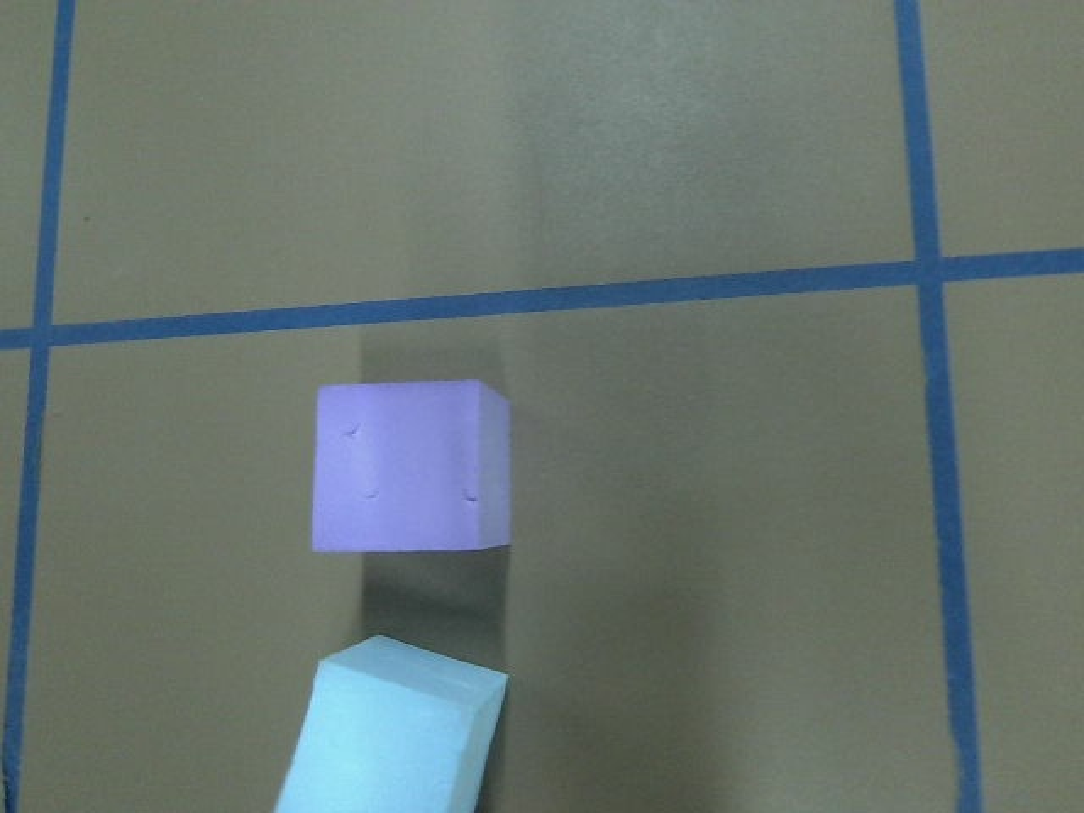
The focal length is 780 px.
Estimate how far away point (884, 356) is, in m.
0.316
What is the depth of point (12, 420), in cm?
37.1
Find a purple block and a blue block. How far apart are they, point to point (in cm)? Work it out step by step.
Purple block: at (410, 466), depth ≈ 27.7 cm
Blue block: at (393, 729), depth ≈ 26.5 cm
Offset across the image ≈ 8.8 cm
Depth offset = 27.7 - 26.5 = 1.2 cm
Distance = √(offset across the image² + depth offset²) = √(8.8² + 1.2²) = 8.9 cm
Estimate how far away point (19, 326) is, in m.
0.377
